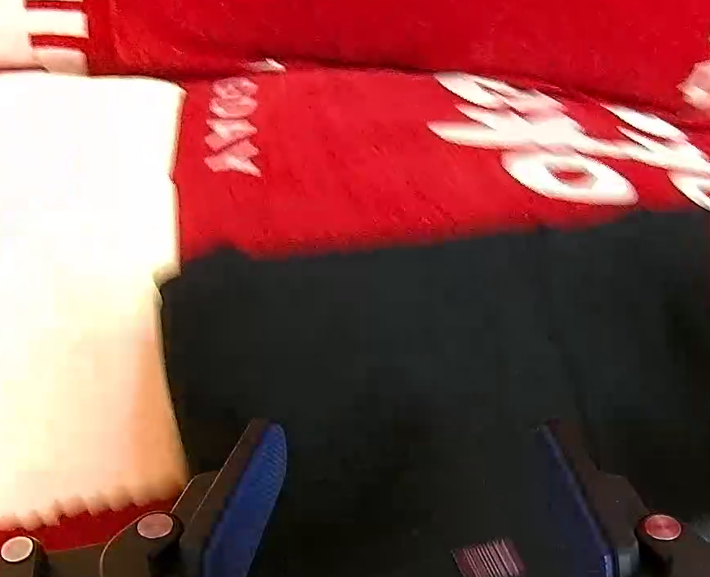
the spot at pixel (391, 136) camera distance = 36 centimeters
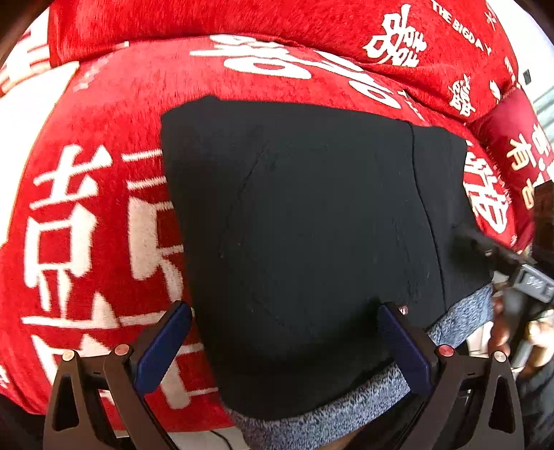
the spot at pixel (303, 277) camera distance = 10 centimeters
